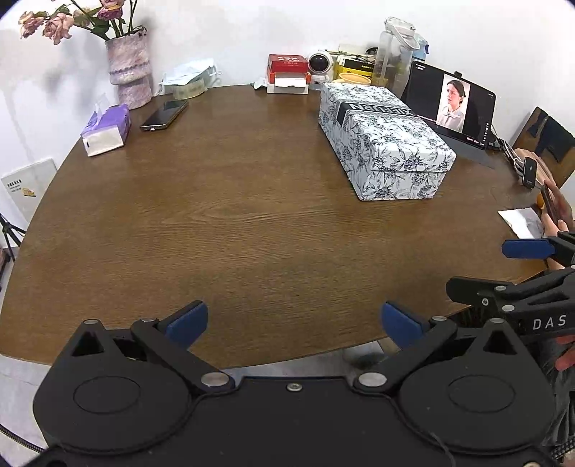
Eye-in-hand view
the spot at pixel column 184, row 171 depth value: 462 mm
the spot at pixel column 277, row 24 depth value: 623 mm
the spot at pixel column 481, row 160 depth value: 604 mm
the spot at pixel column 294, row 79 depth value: 682 mm
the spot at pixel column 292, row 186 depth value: 453 mm
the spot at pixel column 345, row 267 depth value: 361 mm
